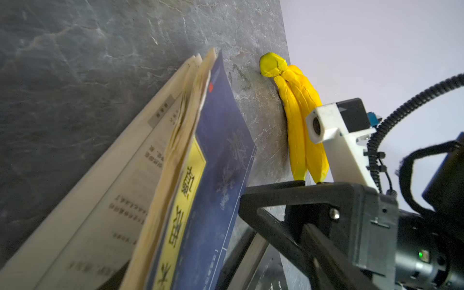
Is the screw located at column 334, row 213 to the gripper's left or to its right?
right
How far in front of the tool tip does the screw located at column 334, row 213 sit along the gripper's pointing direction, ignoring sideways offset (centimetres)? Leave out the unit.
1.1
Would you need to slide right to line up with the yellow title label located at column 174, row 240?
No.
